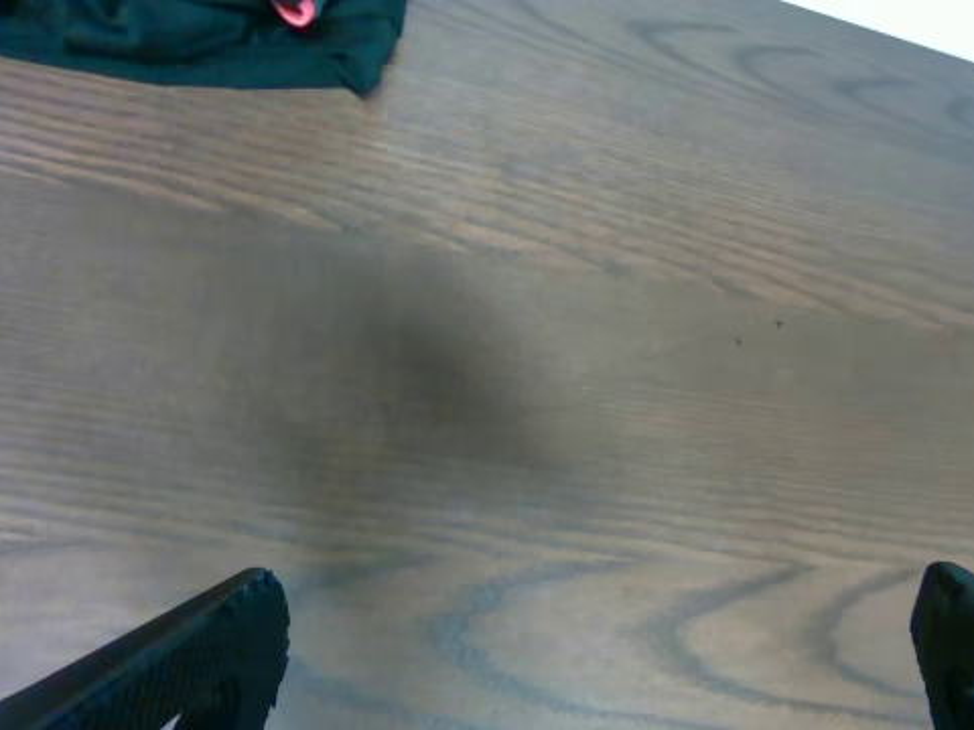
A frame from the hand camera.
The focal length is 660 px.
the black garment at (161, 41) distance along gripper axis (cm)	33.4
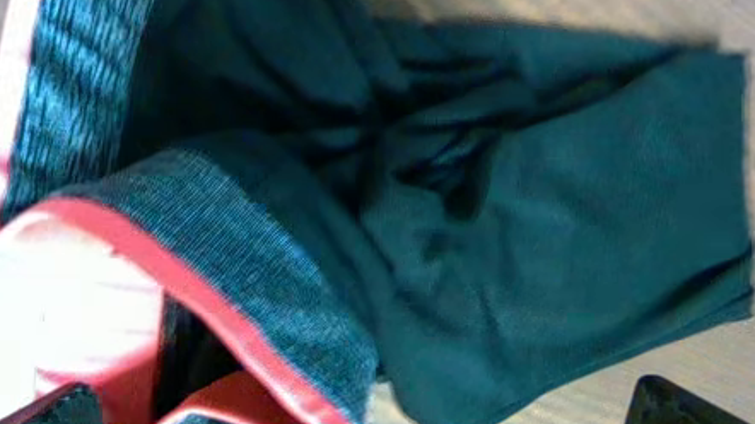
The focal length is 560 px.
the dark cloth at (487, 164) distance along gripper axis (cm)	13.9
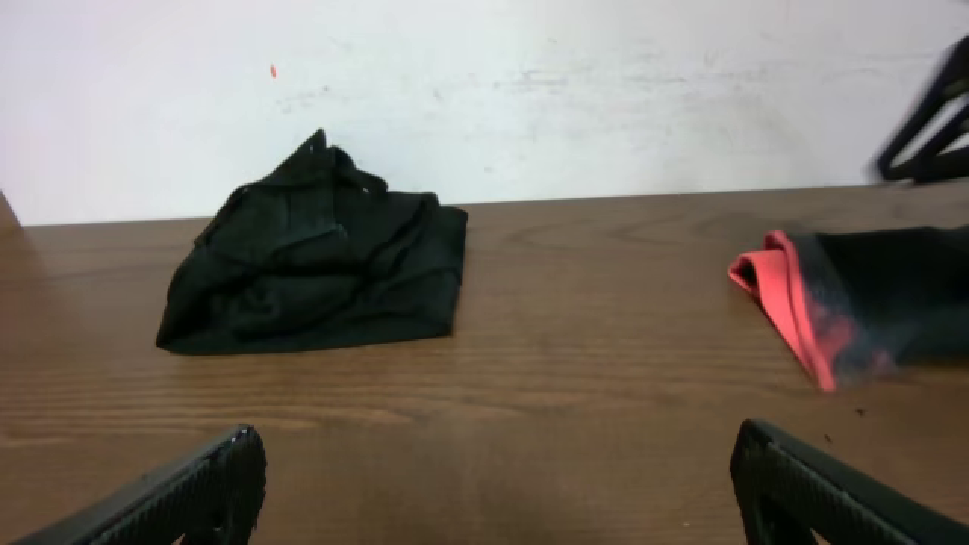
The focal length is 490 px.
the black garment at (321, 267) distance along gripper axis (cm)	27.0
